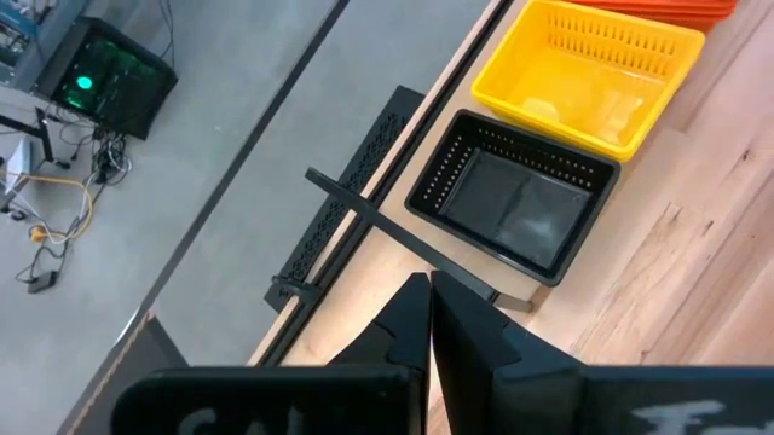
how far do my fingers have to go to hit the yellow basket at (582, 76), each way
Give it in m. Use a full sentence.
From the current fingertip position, the yellow basket at (582, 76) is reached by moving 0.180 m right, 0.059 m up and 0.319 m forward.

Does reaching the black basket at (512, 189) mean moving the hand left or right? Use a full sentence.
With the gripper as reference, the black basket at (512, 189) sits to the right.

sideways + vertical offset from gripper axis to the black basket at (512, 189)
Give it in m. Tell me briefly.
Move 0.115 m right and 0.052 m down.

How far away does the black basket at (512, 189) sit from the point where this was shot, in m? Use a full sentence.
The black basket at (512, 189) appears at a camera distance of 0.407 m.

